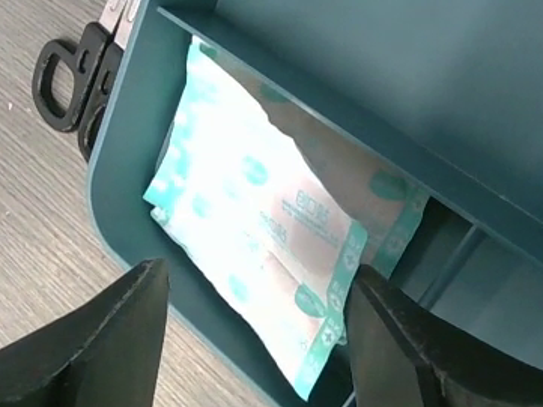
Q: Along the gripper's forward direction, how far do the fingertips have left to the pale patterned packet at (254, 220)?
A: The pale patterned packet at (254, 220): 2.3 centimetres.
